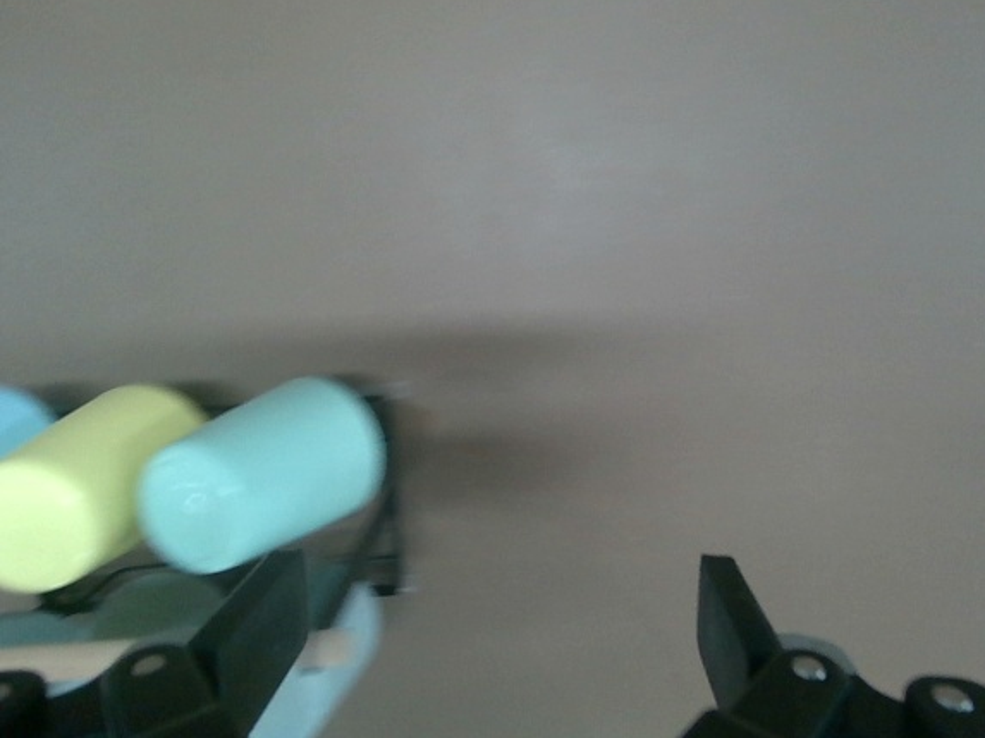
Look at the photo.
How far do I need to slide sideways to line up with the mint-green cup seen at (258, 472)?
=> That's 11.4 centimetres to the left.
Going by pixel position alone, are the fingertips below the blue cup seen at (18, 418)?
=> Yep.
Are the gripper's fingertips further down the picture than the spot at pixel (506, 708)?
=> Nope.
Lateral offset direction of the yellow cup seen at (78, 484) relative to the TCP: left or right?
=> My answer: left.
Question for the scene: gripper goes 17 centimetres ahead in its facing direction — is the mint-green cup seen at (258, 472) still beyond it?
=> nope
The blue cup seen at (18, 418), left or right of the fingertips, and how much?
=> It comes to 26.0 centimetres to the left.
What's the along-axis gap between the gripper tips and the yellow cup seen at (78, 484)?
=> Approximately 10.7 centimetres.
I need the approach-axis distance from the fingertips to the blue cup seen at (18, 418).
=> About 17.3 centimetres, forward only.
